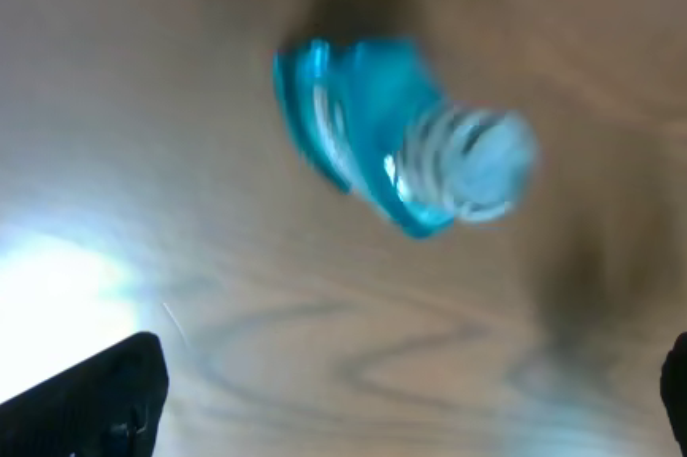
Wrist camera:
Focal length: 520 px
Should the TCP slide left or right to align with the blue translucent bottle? Going by the photo, right.
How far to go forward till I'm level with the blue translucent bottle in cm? Looks like 10.3 centimetres.
